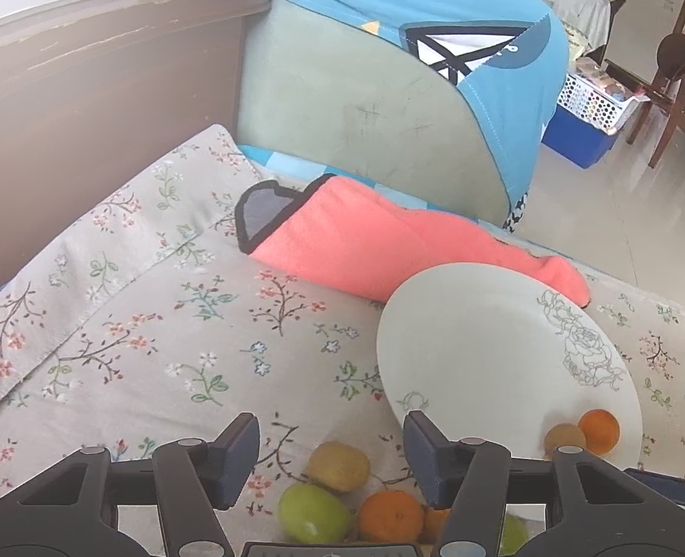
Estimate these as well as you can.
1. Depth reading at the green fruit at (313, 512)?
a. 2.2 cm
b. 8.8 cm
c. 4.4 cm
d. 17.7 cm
d.
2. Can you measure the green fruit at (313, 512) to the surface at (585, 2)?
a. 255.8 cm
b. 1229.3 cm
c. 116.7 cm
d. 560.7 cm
a.
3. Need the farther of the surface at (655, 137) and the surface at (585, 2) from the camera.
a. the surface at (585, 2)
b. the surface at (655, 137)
b.
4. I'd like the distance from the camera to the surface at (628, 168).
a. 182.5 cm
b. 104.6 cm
a.
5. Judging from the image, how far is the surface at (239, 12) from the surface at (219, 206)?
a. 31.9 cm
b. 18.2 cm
b.
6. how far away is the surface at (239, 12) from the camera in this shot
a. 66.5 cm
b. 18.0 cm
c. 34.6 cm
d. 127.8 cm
c.
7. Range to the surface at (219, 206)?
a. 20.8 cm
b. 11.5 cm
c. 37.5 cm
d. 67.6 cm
c.
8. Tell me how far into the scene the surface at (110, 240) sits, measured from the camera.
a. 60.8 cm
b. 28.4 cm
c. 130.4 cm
b.
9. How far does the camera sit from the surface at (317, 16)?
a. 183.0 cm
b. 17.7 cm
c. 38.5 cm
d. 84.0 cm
c.
